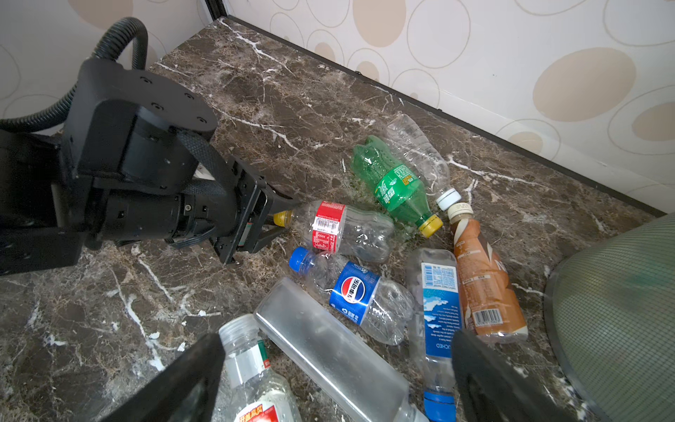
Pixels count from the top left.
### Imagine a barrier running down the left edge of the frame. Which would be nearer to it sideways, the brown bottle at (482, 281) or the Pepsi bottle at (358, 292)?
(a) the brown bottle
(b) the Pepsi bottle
(b) the Pepsi bottle

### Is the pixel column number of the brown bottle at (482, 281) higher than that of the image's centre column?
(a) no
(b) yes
(b) yes

